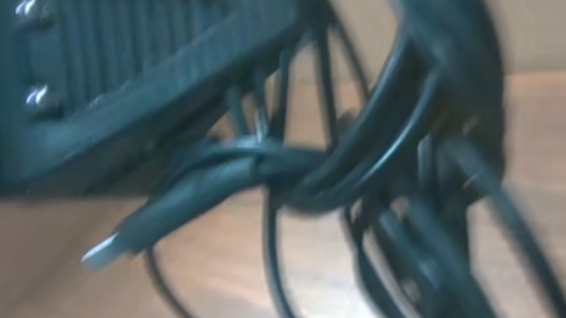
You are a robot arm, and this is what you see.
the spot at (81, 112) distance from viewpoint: 139 mm.
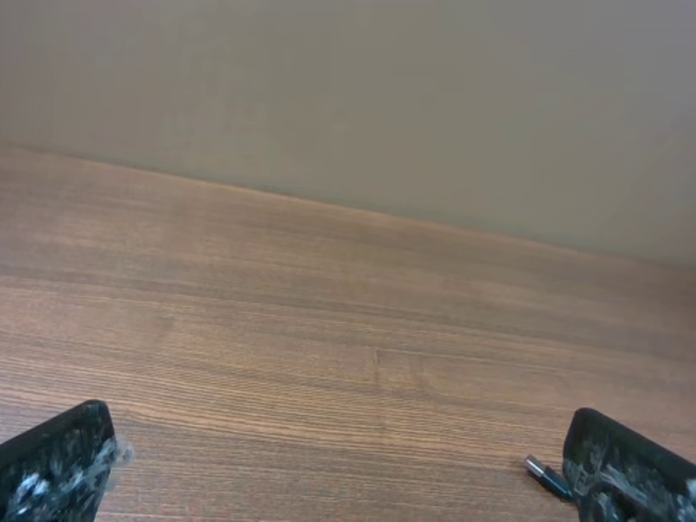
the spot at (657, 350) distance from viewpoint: 482 mm.
